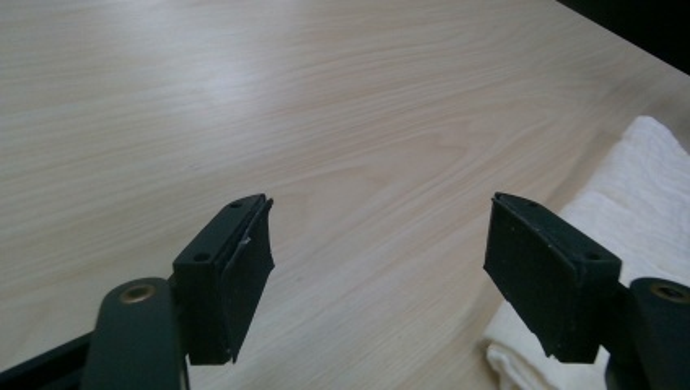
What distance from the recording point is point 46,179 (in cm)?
18.3

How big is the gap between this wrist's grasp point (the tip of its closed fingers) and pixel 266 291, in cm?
8.4

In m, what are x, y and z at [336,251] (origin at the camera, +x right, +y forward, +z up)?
(-0.005, 0.193, -0.030)

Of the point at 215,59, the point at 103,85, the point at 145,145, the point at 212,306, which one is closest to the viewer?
the point at 212,306

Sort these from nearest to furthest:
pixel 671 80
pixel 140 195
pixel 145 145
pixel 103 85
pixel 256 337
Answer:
pixel 256 337
pixel 140 195
pixel 145 145
pixel 103 85
pixel 671 80

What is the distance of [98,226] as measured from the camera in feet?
0.569

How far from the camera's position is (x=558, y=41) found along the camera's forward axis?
452 mm

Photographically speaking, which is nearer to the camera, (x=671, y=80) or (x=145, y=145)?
(x=145, y=145)

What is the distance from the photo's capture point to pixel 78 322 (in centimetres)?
14.7

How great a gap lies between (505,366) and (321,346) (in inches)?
3.59

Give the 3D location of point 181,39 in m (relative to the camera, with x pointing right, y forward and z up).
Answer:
(-0.132, 0.283, 0.126)

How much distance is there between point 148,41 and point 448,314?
0.951ft

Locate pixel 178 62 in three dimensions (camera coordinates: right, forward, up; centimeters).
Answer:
(-12.6, 26.5, 10.0)

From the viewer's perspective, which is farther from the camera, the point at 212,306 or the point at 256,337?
the point at 256,337

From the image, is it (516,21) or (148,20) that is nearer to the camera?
(148,20)

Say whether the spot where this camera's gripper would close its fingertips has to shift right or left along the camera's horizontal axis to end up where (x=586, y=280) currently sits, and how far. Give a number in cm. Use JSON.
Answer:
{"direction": "right", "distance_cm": 3.6}

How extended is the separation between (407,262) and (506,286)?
107 millimetres

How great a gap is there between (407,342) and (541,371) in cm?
7.0

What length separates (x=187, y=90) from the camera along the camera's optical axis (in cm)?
24.7

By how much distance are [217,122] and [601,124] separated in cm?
34.9

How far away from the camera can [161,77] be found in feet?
0.822

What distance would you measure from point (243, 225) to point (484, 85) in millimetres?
320

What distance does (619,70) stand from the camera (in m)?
0.432

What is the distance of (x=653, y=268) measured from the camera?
0.229 m

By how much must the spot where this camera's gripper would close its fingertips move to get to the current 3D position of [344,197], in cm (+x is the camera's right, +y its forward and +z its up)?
(-1.0, 10.3, 0.6)

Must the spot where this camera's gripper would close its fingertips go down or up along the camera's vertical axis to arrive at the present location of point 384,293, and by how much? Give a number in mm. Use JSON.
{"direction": "down", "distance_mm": 43}

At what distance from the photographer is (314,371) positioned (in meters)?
0.154
